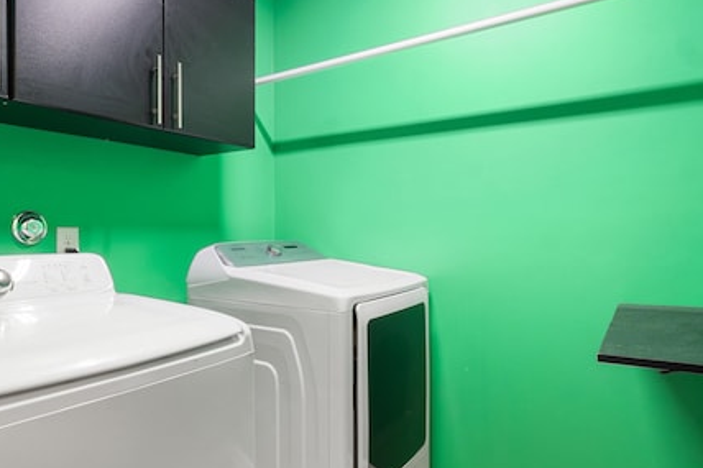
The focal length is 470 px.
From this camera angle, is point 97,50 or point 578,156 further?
point 578,156

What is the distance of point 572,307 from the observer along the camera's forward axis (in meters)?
1.85

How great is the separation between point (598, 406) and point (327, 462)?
102 cm

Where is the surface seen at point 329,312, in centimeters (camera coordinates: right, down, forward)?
(-8, 25, 149)

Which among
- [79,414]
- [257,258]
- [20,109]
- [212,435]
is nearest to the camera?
[79,414]

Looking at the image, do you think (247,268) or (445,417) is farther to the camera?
(445,417)

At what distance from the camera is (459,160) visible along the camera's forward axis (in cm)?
205

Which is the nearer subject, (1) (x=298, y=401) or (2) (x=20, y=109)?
(2) (x=20, y=109)

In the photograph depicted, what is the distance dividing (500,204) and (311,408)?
3.60 feet

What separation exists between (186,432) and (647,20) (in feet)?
6.37

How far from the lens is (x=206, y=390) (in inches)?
38.4

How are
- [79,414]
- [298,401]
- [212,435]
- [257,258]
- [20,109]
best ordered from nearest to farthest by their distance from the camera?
[79,414], [212,435], [20,109], [298,401], [257,258]

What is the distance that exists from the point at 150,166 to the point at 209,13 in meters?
0.64

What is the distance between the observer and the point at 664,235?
172cm

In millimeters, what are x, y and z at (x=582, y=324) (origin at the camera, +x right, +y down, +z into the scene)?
(837, 334, 1835)

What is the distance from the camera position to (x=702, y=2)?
5.46 feet

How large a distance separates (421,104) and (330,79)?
509 mm

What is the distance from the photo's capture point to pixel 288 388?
5.22 feet

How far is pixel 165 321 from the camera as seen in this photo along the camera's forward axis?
1.05 m

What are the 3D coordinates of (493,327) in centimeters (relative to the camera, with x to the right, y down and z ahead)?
(57, 38, 199)

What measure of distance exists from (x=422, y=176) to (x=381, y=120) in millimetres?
344

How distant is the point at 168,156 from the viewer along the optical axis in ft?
6.38

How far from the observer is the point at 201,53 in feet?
5.43
